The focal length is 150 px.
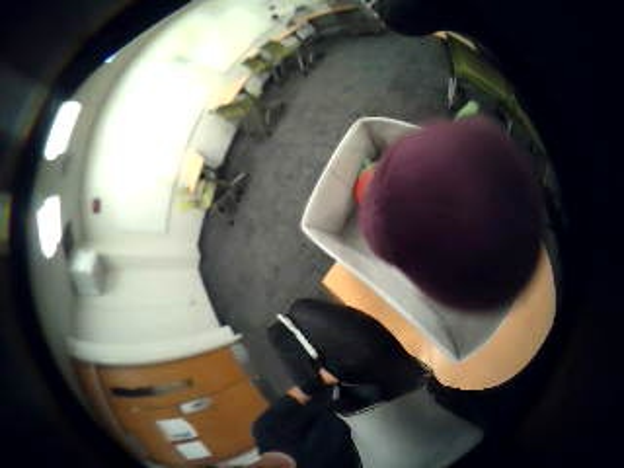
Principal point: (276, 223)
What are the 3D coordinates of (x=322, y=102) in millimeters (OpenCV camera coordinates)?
(484, -1312, 1299)

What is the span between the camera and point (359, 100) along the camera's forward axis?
1070 mm

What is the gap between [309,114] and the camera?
1.371 meters

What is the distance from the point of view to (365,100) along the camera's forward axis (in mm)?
1038

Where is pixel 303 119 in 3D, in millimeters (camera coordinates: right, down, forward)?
(274, -1117, 1400)

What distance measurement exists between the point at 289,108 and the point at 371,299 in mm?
2037

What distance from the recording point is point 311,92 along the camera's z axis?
4.645 feet

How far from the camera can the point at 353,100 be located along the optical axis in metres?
1.103

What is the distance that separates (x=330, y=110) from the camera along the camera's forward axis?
48.46 inches

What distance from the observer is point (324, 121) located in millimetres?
1242

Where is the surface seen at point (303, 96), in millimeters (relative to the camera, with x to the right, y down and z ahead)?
(313, -1564, 1475)

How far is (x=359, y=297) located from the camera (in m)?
0.311

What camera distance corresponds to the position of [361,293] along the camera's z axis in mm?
312
